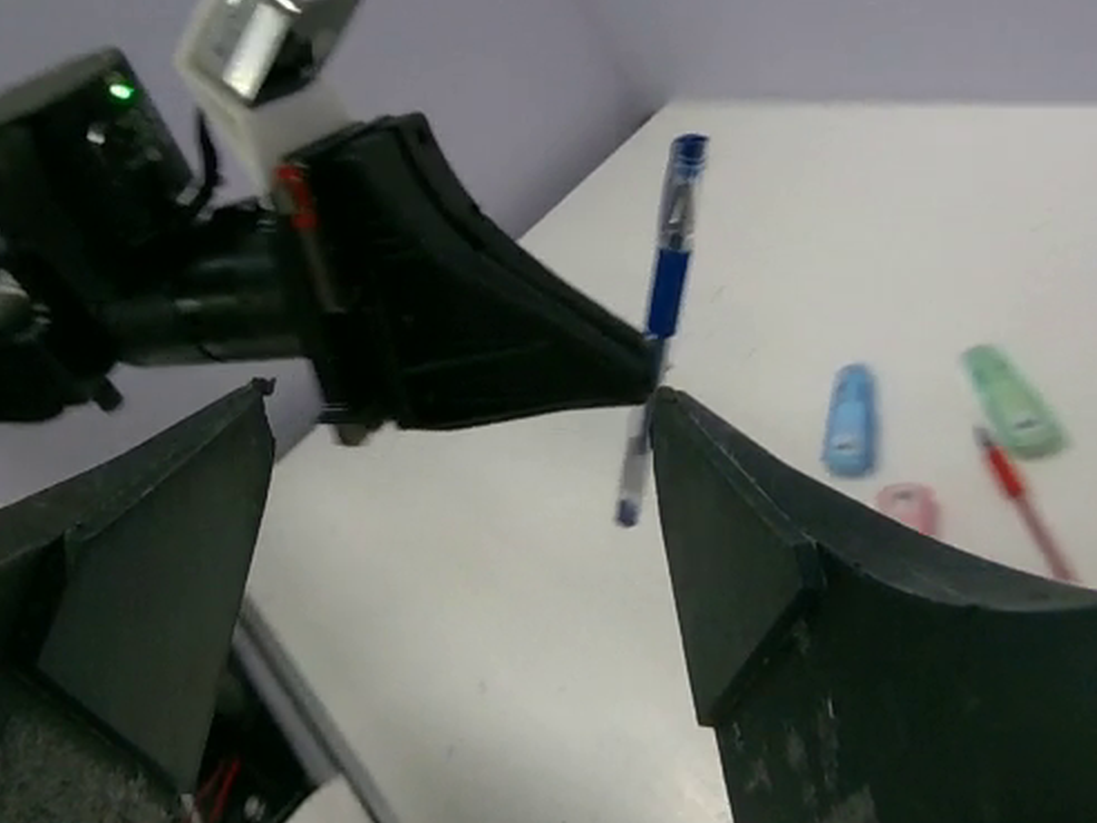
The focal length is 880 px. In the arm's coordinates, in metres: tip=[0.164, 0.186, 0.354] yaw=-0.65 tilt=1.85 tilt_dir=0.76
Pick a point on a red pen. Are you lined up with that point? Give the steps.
Red pen: pixel (1000, 465)
Going straight down, the gripper lands: below the picture
Offset right in the picture ≈ 0.127 m
Offset up in the picture ≈ 0.230 m
Picture right, in the arm's axes = (cos(yaw), sin(yaw)) = (cos(-0.65), sin(-0.65)) = (0.796, -0.605)
Picture up, in the arm's axes = (-sin(yaw), cos(yaw)) = (0.605, 0.796)
Move = offset right · picture right + offset up · picture up = 0.127 · (0.796, -0.605) + 0.230 · (0.605, 0.796) = (0.240, 0.106) m
Goal = tip + move = (0.164, 0.186) + (0.240, 0.106) = (0.404, 0.292) m
Length of the move = √(0.240² + 0.106²) = 0.262 m
Lined up (within 0.02 m)? 0.262 ≥ 0.02, so no
